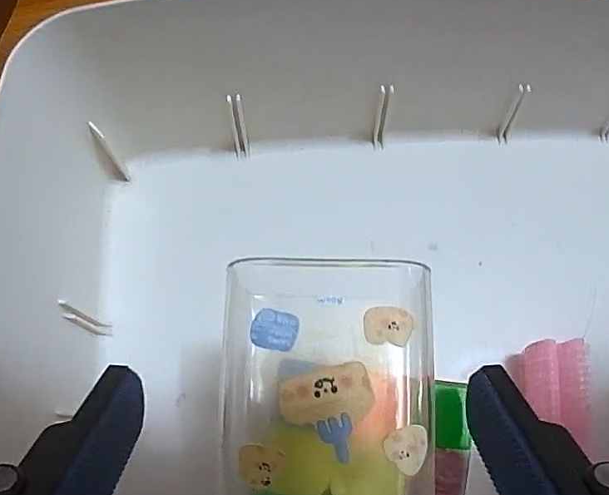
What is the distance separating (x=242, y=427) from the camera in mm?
99

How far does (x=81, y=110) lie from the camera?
0.571ft

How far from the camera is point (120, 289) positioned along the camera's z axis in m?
0.195

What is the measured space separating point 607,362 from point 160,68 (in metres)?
0.210

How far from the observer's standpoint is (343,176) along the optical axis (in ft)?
0.696

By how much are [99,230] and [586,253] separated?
0.682 feet

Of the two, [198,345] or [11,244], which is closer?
[11,244]

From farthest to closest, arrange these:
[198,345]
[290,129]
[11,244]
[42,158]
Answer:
[290,129]
[198,345]
[42,158]
[11,244]

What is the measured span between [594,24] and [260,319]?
161 millimetres

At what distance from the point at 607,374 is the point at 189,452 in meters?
0.168

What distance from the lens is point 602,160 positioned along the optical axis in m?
0.216

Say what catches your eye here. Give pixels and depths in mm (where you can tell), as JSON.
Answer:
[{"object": "white bin", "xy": [465, 32], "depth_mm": 163}, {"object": "clear sticker-covered cup", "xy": [328, 397]}]

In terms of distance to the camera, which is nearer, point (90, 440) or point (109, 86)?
point (90, 440)

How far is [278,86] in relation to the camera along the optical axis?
185 mm

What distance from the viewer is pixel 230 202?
20.8 centimetres

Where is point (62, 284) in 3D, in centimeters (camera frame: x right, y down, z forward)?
(-8.4, 1.3, 16.4)

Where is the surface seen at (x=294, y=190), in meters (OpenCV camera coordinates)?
(-0.004, -0.024, 0.210)

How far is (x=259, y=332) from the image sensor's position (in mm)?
107
